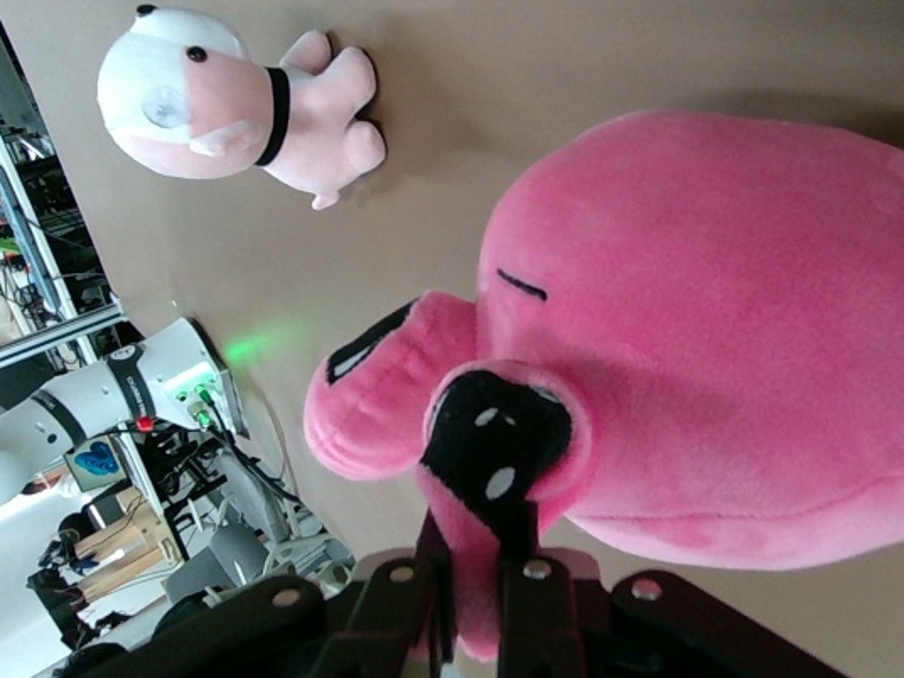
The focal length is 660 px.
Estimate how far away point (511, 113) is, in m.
0.406
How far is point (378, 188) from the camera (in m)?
0.550
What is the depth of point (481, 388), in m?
0.144
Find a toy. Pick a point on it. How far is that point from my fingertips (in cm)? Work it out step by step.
Where the fingertips would meet: pixel (485, 518), depth ≈ 16.4 cm
Toy: pixel (744, 363), depth ≈ 17.1 cm
Forward = object depth - fingertip depth = 17.1 - 16.4 = 0.7 cm
Right of the fingertips ≈ 6.7 cm
Down from the fingertips ≈ -3.8 cm
Distance = √(forward² + right² + down²) = √(0.7² + 6.7² + (-3.8)²) = 7.7 cm
